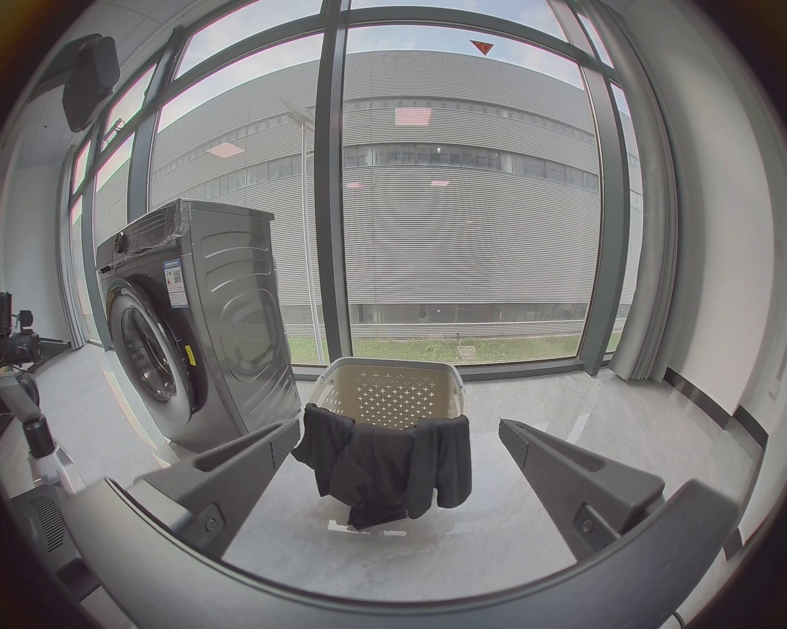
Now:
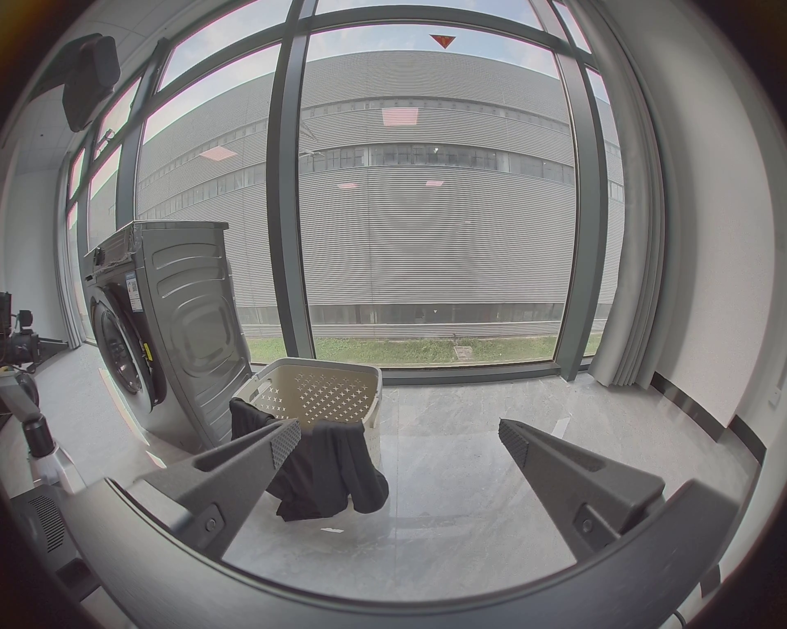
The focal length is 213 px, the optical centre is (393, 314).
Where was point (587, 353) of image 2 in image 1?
[608, 349]
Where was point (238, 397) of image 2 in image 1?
[311, 402]
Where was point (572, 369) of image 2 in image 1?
[595, 365]
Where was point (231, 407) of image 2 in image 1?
[307, 413]
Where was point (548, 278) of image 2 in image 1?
[575, 279]
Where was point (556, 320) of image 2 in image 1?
[580, 318]
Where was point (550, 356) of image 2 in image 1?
[572, 353]
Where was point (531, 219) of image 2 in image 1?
[562, 224]
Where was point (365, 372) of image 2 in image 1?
[436, 370]
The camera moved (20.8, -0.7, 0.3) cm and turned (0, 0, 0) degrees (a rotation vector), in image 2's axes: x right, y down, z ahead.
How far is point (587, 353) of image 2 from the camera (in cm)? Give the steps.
In image 1: (608, 349)
Lens distortion: too large to triangulate
Depth ≈ 105.7 cm
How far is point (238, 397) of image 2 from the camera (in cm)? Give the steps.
In image 1: (311, 402)
Lens distortion: too large to triangulate
Depth ≈ 46.4 cm
